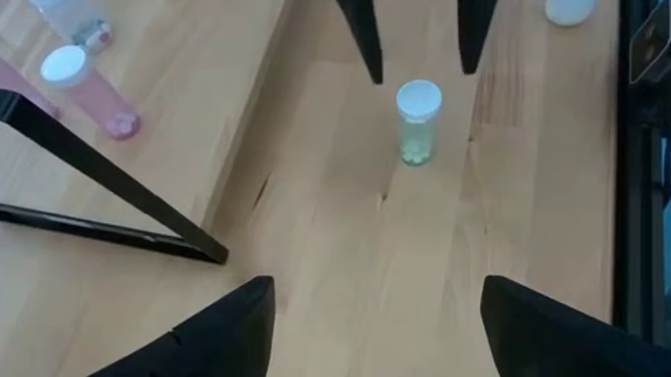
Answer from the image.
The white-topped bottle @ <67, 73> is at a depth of 0.25 metres.
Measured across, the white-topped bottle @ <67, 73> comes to 0.02 metres.
